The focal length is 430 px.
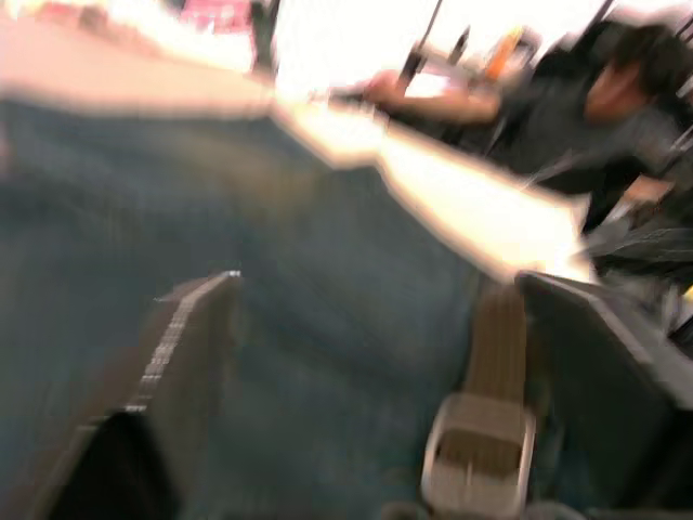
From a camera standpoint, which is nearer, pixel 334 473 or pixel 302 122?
pixel 334 473

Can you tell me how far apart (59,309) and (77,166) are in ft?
0.478

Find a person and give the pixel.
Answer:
[606, 98]

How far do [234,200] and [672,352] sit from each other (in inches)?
12.56

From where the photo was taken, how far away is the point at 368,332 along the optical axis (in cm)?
27.9

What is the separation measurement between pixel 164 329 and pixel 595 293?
3.04 inches

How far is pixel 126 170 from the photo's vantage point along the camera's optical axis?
0.326 meters

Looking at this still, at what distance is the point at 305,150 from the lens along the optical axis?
50.7 cm

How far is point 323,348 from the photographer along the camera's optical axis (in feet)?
0.812

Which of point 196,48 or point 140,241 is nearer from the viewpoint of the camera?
point 140,241

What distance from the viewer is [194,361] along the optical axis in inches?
2.89

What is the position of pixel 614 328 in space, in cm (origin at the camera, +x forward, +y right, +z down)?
(6.9, 4.4, 1.1)

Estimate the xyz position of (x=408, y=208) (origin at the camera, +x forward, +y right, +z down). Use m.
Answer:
(0.455, 0.066, -0.056)

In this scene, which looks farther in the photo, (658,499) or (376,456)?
(376,456)

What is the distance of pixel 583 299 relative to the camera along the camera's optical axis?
7.9 centimetres

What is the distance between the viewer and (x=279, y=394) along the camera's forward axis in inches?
8.14

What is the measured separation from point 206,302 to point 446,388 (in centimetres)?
19.6

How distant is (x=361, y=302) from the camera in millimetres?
304

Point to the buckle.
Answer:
(476, 466)
